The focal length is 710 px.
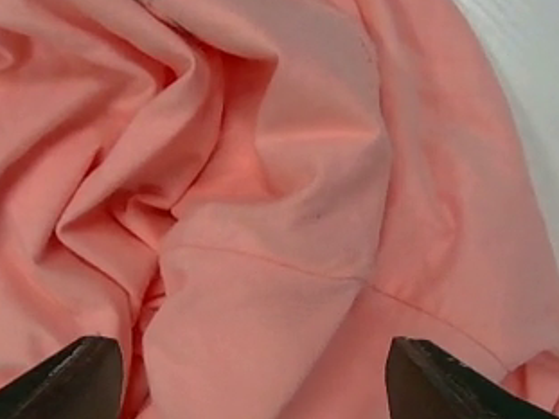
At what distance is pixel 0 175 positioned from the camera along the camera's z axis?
0.753 feet

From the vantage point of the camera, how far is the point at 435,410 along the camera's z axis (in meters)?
0.11

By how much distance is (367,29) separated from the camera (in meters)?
0.25

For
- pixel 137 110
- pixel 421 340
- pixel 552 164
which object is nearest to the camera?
pixel 421 340

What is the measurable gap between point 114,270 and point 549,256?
0.483 feet

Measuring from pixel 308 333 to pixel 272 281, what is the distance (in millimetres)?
19

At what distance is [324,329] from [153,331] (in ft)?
0.18

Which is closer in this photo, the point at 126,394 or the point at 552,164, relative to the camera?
the point at 126,394

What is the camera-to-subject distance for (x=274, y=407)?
20.5cm

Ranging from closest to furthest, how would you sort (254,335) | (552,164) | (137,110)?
(254,335) → (137,110) → (552,164)

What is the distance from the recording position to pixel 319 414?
23.2 centimetres

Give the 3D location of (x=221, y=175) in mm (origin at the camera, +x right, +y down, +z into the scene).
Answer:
(-20, -11, 242)

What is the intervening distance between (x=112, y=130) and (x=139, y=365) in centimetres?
8.1

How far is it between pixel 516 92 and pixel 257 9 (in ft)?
0.36

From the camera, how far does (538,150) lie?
0.27 meters

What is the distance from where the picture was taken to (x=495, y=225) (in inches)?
9.12

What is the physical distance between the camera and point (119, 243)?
240 millimetres

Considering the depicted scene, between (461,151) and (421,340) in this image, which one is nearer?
(421,340)

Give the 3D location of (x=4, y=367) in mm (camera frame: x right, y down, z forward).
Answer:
(-92, 53, 231)

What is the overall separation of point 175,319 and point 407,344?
3.93 inches

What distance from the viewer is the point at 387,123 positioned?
0.771 feet

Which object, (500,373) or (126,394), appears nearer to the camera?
(500,373)

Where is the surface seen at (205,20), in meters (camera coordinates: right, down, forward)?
(-0.021, -0.054, 0.205)
